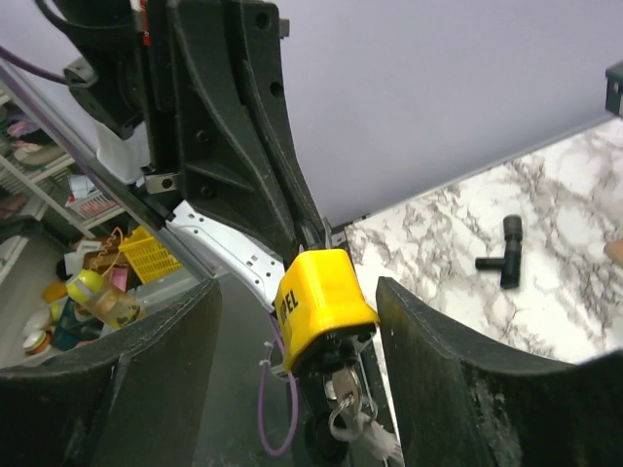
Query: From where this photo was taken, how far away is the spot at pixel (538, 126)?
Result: Close to 75.1 cm.
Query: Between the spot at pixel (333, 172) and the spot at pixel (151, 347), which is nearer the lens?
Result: The spot at pixel (151, 347), I think.
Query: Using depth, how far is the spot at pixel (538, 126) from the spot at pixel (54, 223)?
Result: Just about 271.9 cm.
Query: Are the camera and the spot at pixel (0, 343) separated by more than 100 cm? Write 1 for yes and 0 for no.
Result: 1
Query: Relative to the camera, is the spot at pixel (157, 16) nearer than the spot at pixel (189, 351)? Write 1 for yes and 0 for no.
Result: 0
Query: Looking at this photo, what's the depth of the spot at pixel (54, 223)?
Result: That's 244.6 cm.
